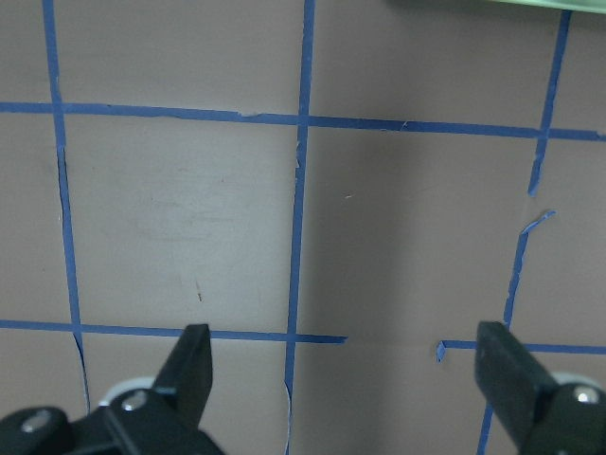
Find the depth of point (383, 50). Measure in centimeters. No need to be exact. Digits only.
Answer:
42
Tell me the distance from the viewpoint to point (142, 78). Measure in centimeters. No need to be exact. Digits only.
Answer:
42
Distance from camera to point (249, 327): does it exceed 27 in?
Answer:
No
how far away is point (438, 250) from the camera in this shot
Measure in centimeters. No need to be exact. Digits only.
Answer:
47
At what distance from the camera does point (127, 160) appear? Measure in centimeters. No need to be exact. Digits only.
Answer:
44
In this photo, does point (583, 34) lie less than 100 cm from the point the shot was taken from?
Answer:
Yes
